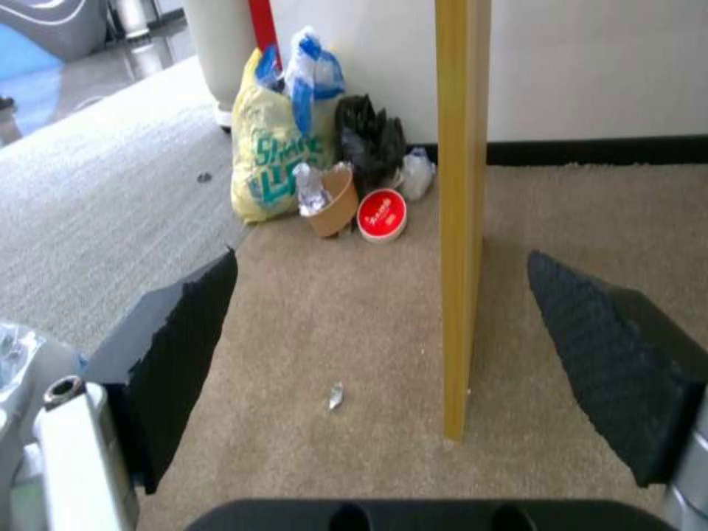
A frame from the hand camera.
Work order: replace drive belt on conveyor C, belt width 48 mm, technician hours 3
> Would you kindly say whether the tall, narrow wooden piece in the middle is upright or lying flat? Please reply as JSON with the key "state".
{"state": "upright"}
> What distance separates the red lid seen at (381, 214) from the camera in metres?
0.835
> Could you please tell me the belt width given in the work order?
48 mm
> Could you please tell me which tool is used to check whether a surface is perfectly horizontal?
A spirit level
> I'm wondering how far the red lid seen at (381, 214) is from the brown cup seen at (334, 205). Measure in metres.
0.111
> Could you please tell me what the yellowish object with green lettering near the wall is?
A plastic bag
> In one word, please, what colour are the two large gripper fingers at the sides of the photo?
Black
